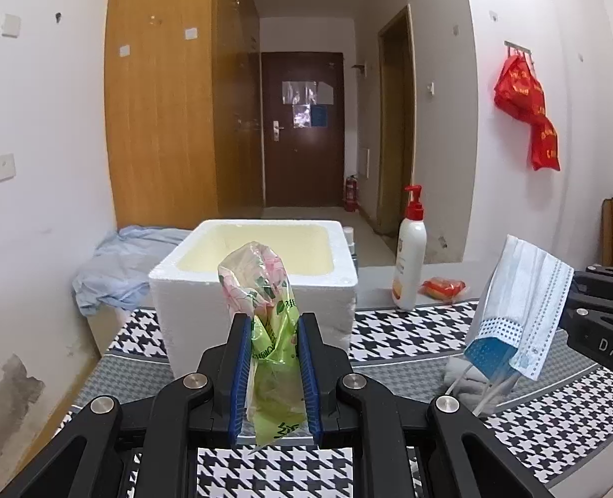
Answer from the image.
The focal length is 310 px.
### How far does the camera sit from the surface at [384, 233]? Reply in plain English.
The camera sees the surface at [384, 233] at a depth of 305.8 cm.

### How far is the surface at [144, 388] from me, looking through this camera? Reply in plain English.
From the lens, the surface at [144, 388] is about 30.6 cm away.

### Where along the depth axis is the surface at [67, 225], counting from the camera? Reply in plain English.
Looking through the camera, the surface at [67, 225] is about 100.3 cm away.

### Is the surface at [31, 217] nearer to the point the photo was taken from than the surface at [121, 280]? Reply YES or NO.
YES

